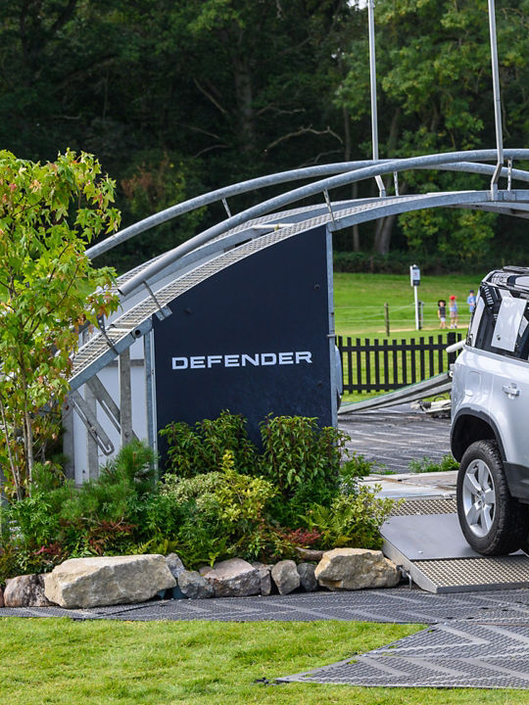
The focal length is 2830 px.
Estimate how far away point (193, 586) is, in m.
18.766
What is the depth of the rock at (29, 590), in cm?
1843.7
